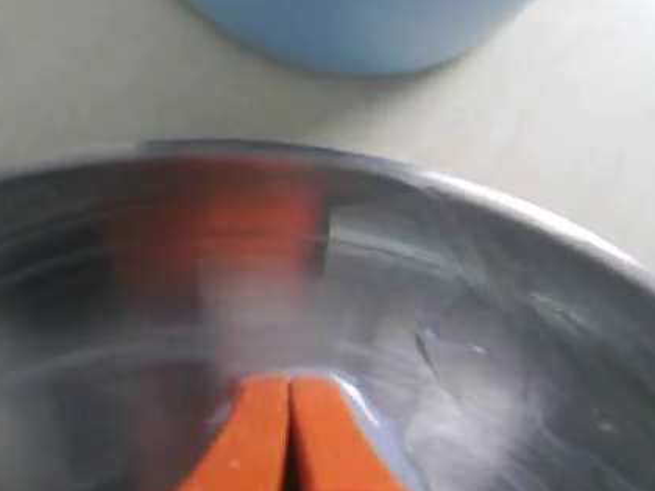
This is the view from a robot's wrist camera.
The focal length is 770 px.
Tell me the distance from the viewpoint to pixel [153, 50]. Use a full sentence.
The distance between the lens and pixel [153, 50] is 13.3 centimetres.
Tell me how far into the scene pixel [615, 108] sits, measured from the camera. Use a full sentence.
From the lens, pixel [615, 108] is about 15.0 centimetres away.
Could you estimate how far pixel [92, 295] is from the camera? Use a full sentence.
Pixel [92, 295] lies at roughly 11.9 centimetres from the camera.
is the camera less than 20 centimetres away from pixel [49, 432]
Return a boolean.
True
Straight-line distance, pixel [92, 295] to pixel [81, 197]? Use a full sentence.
The real-world distance between pixel [92, 295] and pixel [81, 197] is approximately 1.6 centimetres.
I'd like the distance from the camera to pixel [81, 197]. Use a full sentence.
The range from the camera to pixel [81, 197] is 11.7 centimetres.
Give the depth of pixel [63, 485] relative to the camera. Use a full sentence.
Pixel [63, 485] sits 11.7 centimetres from the camera.
